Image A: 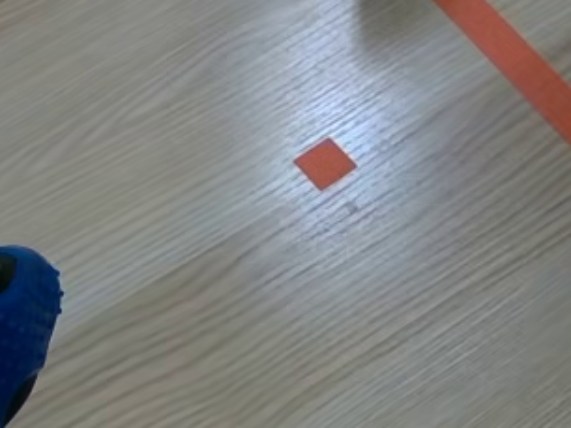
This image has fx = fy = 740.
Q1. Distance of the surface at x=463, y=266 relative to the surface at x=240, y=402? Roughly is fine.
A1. Around 11 centimetres

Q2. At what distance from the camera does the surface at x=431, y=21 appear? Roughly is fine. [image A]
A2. Around 35 centimetres

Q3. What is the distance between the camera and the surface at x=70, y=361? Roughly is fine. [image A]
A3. Around 30 centimetres

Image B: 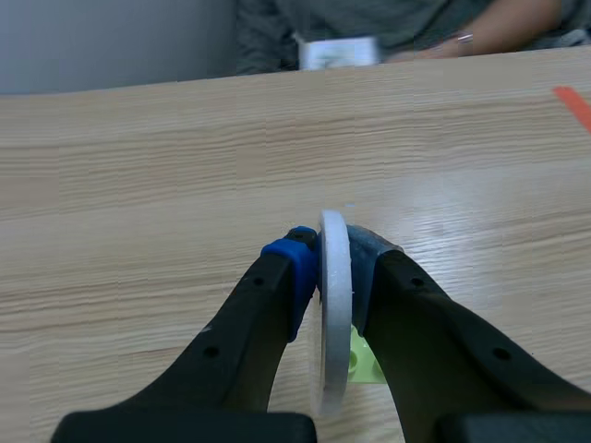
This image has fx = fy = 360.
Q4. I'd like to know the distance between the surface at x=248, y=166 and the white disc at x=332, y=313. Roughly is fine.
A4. Around 19 centimetres

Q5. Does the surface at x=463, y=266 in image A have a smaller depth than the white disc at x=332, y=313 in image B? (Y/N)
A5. N

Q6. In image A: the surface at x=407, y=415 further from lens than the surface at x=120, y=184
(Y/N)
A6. N

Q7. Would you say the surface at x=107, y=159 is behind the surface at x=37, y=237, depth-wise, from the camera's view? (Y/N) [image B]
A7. Y

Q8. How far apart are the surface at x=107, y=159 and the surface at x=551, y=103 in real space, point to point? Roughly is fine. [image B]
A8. Around 38 centimetres

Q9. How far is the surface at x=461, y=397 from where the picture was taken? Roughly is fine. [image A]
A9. Around 28 centimetres

